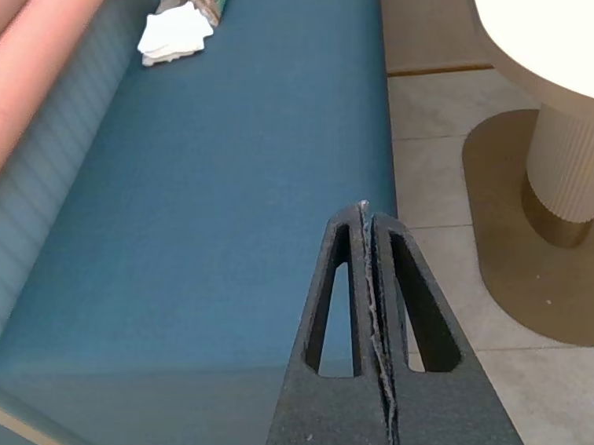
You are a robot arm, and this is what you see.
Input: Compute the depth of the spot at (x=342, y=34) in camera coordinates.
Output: 101 cm
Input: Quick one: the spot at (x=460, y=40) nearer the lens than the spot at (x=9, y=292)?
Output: no
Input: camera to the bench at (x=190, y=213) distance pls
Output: 77 cm
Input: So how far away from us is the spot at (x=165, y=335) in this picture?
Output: 64 cm
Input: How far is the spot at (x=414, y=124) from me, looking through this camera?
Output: 157 cm
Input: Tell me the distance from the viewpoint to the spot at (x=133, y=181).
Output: 84 cm
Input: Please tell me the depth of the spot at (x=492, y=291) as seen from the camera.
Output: 115 cm
